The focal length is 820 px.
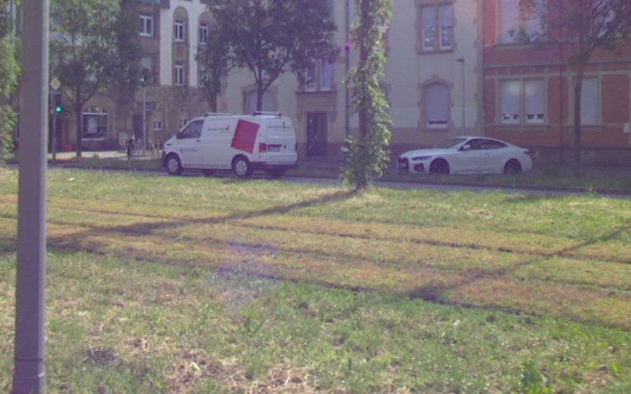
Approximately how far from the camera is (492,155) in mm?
27112

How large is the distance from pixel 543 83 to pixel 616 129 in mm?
3573

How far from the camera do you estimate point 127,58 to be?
40061 mm

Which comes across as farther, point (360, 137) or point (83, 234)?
point (360, 137)

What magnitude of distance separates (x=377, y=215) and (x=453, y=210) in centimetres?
124

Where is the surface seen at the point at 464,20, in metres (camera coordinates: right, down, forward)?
(6.78, -7.87, 37.13)

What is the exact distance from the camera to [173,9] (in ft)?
211

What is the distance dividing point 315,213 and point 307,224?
1537 mm

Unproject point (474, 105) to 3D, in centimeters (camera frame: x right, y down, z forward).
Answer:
(721, -406, 3721)

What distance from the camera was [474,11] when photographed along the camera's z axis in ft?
121

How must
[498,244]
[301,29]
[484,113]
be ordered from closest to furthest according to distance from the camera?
[498,244] → [301,29] → [484,113]

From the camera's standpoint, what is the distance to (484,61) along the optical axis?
3655 centimetres

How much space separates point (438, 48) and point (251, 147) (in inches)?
637

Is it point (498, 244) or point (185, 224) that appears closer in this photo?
point (498, 244)

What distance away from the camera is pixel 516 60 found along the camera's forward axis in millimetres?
35733

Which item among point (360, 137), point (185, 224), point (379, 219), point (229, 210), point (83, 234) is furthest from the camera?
point (360, 137)

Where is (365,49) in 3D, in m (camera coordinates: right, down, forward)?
(0.98, -2.84, 16.01)

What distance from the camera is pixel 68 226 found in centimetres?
1183

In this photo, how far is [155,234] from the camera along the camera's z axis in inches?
441

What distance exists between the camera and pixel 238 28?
30937 mm

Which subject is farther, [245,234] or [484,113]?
[484,113]

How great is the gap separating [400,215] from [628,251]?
4.32 meters

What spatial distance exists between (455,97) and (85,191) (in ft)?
75.8
